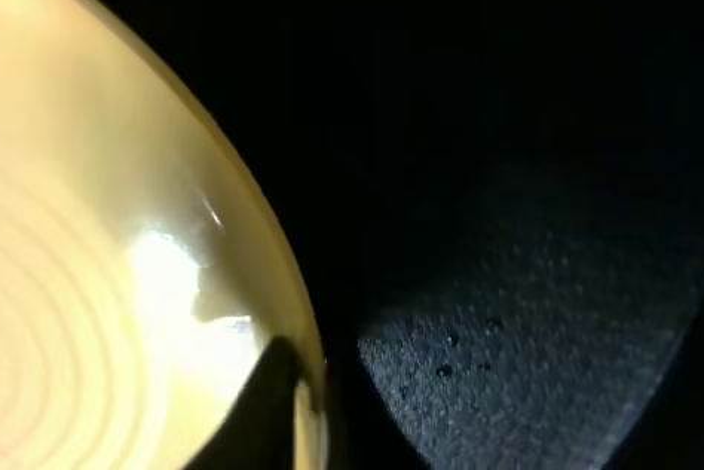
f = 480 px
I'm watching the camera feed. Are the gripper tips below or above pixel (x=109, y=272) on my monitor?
below

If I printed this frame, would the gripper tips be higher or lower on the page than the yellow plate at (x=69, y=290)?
lower

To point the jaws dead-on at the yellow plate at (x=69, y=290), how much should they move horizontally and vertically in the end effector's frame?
48 mm to the left and 13 mm up

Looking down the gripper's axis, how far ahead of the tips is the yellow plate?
10 mm

